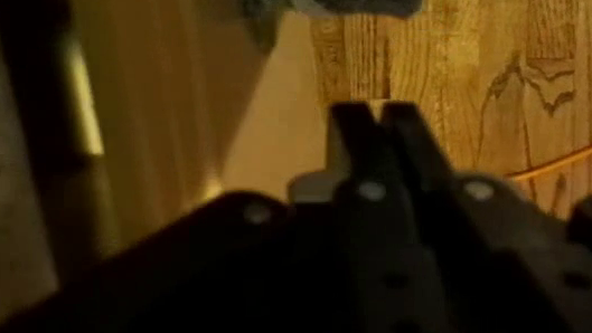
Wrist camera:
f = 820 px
distance from camera to point (x=565, y=56)?
1: 293 mm
2: 562 mm
3: 1079 mm
4: 152 mm
3

distance from camera to point (x=368, y=241)?
1: 110 mm
2: 229 mm
3: 53 mm
4: 26 mm
1

distance from camera to point (x=355, y=277)?
1: 101 mm
2: 48 mm
3: 70 mm
1

distance from camera to point (x=532, y=47)?
1: 145 mm
2: 1080 mm
3: 553 mm
4: 283 mm
2

distance from camera to point (x=55, y=174)?
1: 364 mm
2: 140 mm
3: 226 mm
2

distance from camera to point (x=409, y=232)?
1: 112 mm
2: 59 mm
1

